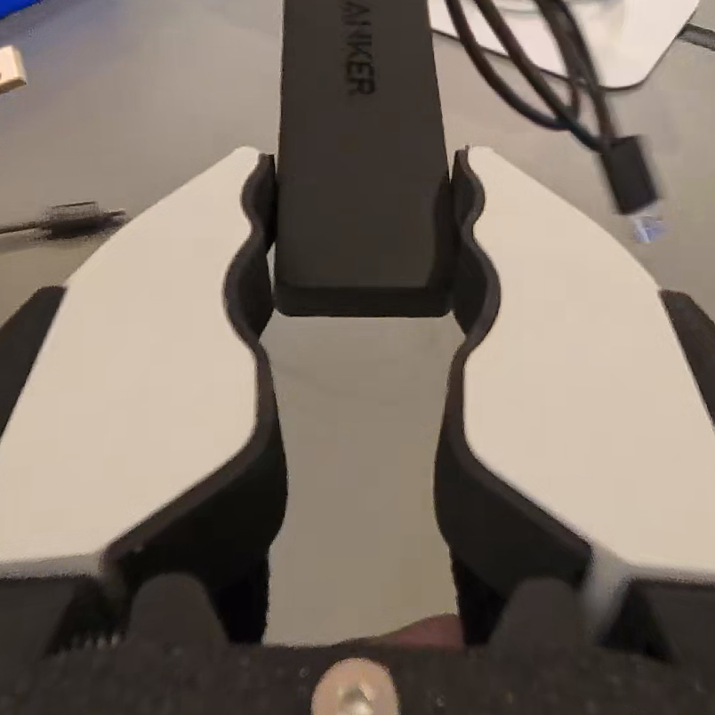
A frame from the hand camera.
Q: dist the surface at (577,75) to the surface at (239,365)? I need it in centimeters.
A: approx. 19.2cm
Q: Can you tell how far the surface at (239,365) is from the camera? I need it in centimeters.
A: approx. 8.3cm
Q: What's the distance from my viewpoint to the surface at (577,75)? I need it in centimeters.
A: approx. 22.4cm
